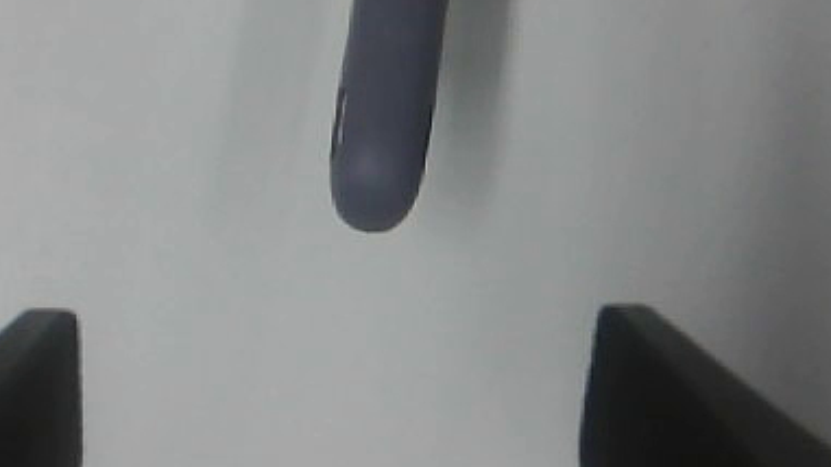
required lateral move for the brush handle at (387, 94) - right
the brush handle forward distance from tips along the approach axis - 189 mm
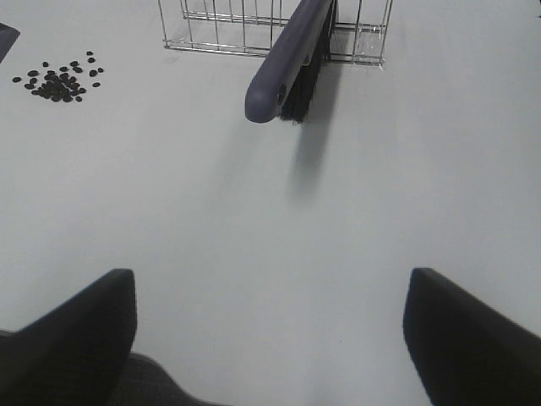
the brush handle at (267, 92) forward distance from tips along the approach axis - 231 mm
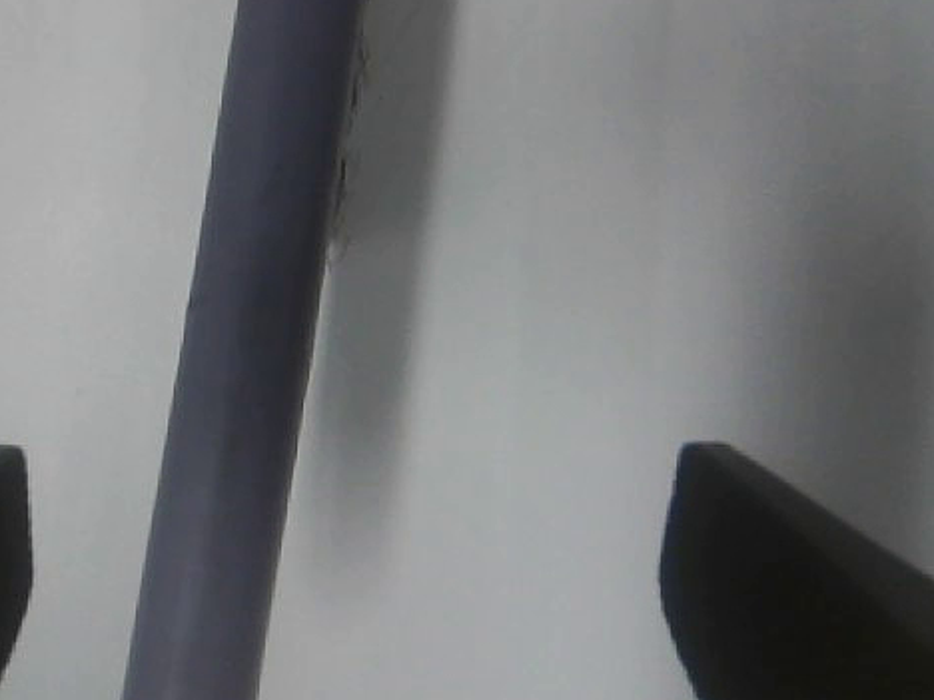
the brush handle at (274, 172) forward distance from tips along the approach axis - 93 mm
